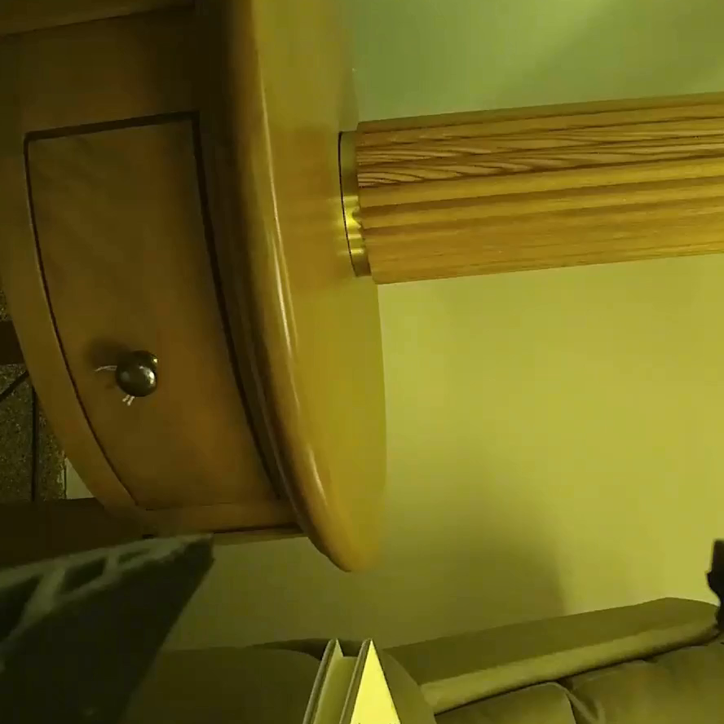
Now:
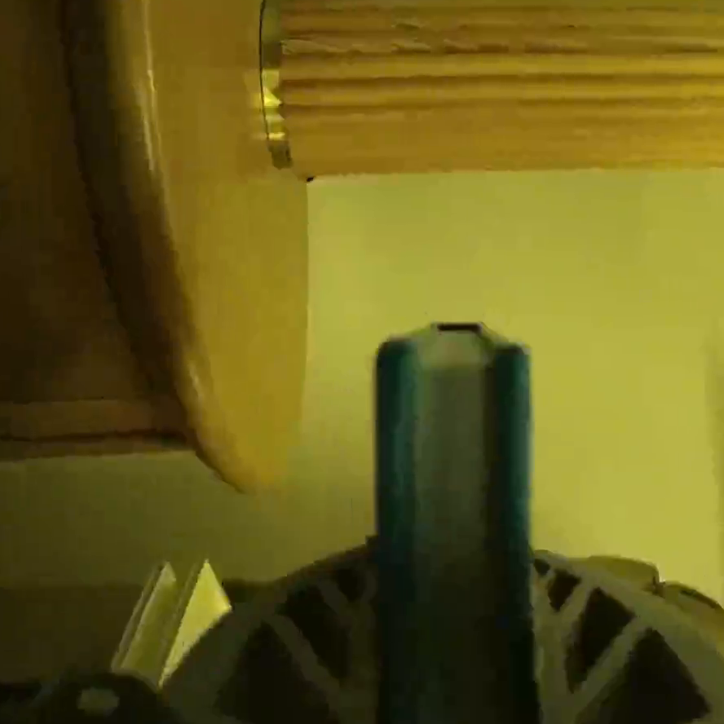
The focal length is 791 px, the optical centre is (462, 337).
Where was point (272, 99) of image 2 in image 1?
[352, 221]
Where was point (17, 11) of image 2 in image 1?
[165, 207]
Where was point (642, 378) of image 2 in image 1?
[696, 423]
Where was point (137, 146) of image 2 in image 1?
[273, 316]
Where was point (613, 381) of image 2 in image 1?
[668, 428]
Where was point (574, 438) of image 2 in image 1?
[633, 485]
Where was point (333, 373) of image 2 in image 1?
[399, 434]
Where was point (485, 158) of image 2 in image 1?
[540, 260]
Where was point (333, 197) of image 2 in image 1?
hidden
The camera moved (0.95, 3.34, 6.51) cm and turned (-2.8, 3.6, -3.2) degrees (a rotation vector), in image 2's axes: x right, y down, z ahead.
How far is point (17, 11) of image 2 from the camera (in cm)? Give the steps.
In image 1: (165, 207)
Lens distortion: too large to triangulate
Estimated depth ≈ 25.5 cm
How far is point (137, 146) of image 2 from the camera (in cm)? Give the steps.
In image 1: (273, 316)
Lens distortion: too large to triangulate
Estimated depth ≈ 25.4 cm
